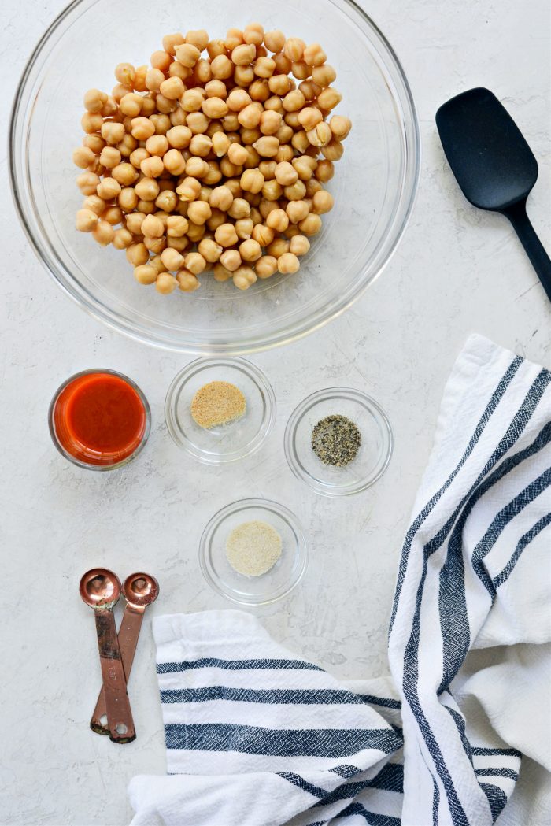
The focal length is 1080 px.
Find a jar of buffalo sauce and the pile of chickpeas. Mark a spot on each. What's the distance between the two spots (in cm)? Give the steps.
Jar of buffalo sauce: pixel (99, 420), depth ≈ 62.3 cm
Pile of chickpeas: pixel (212, 157), depth ≈ 58.0 cm
Gap across the image ≈ 15.6 cm
Depth gap = 62.3 - 58.0 = 4.3 cm
Total distance = √(gap across the image² + depth gap²) = √(15.6² + 4.3²) = 16.2 cm
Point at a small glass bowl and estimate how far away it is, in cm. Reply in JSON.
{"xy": [271, 576], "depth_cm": 65.7}
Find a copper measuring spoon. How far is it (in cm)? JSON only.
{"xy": [109, 651], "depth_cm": 63.2}
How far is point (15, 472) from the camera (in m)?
0.642
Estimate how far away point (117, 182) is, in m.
0.571
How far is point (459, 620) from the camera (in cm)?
61.4
